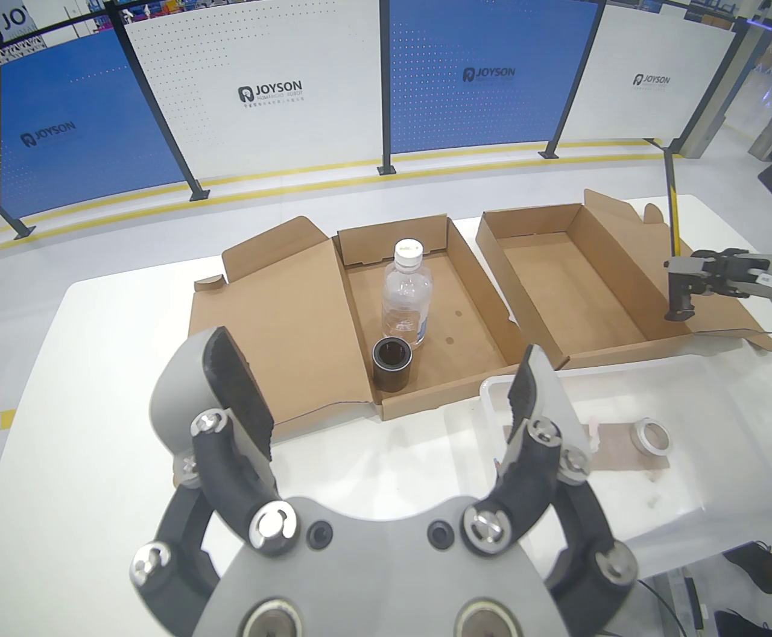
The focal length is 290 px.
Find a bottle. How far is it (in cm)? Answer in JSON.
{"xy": [408, 284], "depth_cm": 33.2}
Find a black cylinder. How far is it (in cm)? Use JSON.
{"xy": [392, 354], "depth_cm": 38.3}
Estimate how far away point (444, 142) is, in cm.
229.0
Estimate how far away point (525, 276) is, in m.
0.531
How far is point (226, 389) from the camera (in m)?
0.095
